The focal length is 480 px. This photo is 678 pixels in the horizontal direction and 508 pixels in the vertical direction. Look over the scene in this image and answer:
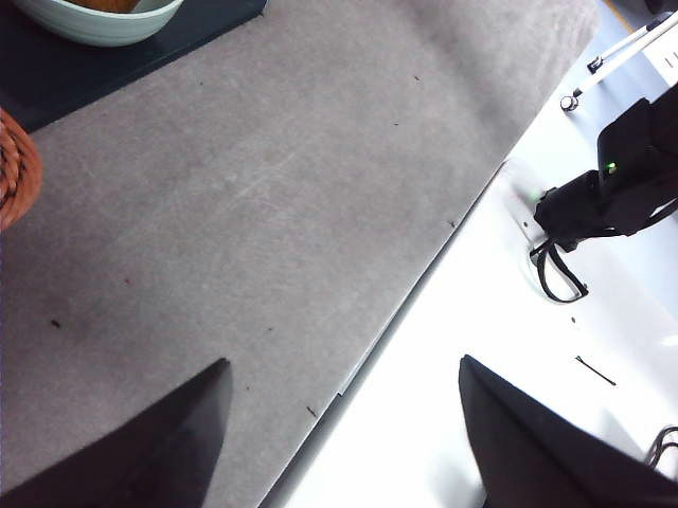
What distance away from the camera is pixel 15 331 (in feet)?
0.822

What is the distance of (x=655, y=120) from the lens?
377 mm

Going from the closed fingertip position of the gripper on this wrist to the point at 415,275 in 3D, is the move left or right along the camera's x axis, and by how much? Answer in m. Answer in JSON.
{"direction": "right", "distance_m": 0.056}

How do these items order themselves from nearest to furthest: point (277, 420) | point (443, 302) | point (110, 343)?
1. point (110, 343)
2. point (277, 420)
3. point (443, 302)

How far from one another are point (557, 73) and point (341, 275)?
1.582 feet

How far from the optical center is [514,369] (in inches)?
16.54

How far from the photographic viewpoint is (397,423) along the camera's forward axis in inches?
13.55

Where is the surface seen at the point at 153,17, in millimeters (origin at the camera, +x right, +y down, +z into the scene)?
(-118, -145, 294)

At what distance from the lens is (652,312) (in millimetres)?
560

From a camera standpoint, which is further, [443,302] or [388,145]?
[388,145]

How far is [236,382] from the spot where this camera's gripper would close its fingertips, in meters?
0.195

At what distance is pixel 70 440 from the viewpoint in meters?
0.247

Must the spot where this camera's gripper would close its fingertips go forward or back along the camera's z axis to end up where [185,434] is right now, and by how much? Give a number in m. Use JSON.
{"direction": "back", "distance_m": 0.030}

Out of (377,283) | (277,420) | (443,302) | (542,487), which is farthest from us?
(443,302)

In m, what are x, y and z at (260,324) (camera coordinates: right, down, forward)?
(-0.058, 0.046, 0.319)

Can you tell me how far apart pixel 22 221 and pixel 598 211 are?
1.475ft

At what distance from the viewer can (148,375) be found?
275 millimetres

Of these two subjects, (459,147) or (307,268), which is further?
(459,147)

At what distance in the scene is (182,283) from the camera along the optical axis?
0.302m

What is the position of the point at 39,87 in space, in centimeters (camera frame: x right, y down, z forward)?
(-18.9, -10.3, 29.6)

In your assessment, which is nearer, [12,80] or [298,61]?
[12,80]

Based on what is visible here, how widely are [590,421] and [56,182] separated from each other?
1.541ft

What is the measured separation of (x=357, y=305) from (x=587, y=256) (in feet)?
1.021

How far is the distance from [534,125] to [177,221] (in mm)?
445

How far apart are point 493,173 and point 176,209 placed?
329 mm

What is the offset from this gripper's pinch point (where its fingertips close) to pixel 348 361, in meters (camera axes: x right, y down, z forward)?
(0.000, 0.046, 0.219)

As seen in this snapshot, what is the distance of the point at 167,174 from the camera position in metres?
0.323
